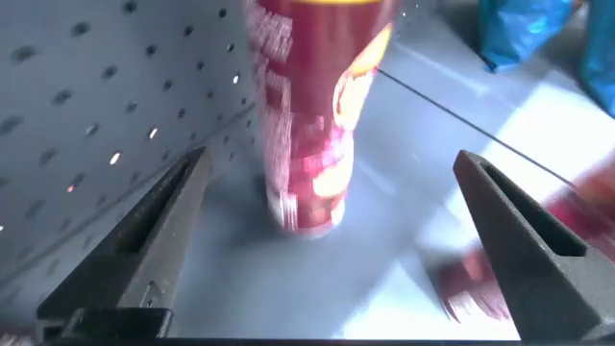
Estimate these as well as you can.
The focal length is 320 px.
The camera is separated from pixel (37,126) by 15.4 cm.
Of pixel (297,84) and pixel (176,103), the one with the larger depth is pixel (176,103).
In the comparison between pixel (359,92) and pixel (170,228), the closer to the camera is pixel (170,228).
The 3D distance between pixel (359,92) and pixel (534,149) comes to 27.2 cm.
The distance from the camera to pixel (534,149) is 31.4 cm.
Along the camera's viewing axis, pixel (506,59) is 35.2 cm out.
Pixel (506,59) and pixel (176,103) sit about 35.5 cm from each other.
